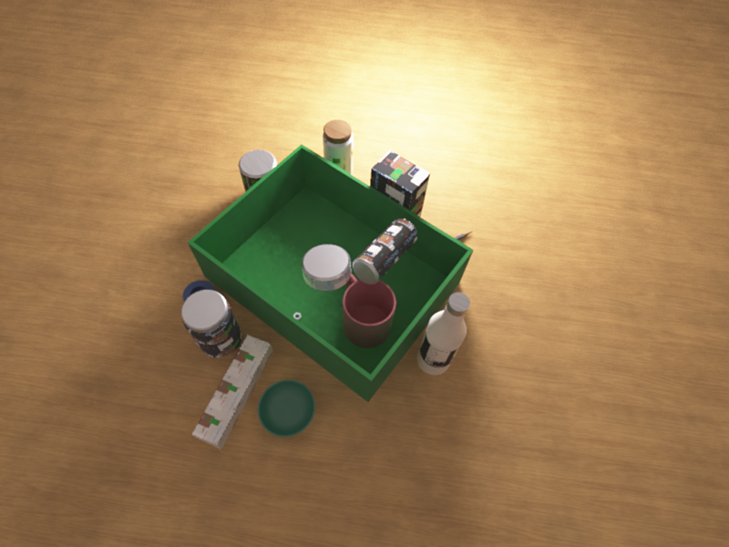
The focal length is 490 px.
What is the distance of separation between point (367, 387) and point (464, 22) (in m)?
1.12

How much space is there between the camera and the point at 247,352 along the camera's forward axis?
84.3cm

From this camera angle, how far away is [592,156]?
1.15 m

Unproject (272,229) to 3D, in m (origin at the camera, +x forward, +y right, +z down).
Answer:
(1.010, -0.189, -0.091)

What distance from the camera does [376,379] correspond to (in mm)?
776

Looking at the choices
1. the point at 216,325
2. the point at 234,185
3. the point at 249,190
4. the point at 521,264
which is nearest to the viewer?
the point at 216,325

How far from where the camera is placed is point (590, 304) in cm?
95.3

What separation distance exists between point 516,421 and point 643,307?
14.17 inches

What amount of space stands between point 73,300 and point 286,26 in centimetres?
91.1

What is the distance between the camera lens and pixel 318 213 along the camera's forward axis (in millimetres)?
1034

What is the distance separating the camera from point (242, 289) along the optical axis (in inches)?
32.94

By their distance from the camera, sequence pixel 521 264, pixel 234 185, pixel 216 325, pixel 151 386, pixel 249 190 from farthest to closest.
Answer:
pixel 234 185 > pixel 521 264 > pixel 249 190 > pixel 151 386 > pixel 216 325

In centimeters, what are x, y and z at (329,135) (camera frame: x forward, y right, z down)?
(95.2, -6.8, -26.8)

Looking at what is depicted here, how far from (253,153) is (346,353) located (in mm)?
433

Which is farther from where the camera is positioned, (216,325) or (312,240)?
(312,240)

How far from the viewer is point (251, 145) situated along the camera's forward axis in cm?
112.8

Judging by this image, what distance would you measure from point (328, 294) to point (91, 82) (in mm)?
841

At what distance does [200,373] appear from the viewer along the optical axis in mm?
857

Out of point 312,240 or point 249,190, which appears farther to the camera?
point 312,240

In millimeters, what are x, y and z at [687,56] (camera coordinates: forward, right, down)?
(1346, 888, -595)

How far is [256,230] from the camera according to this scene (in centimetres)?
100.3

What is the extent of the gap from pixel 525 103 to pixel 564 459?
0.85m

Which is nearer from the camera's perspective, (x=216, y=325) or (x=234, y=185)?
(x=216, y=325)
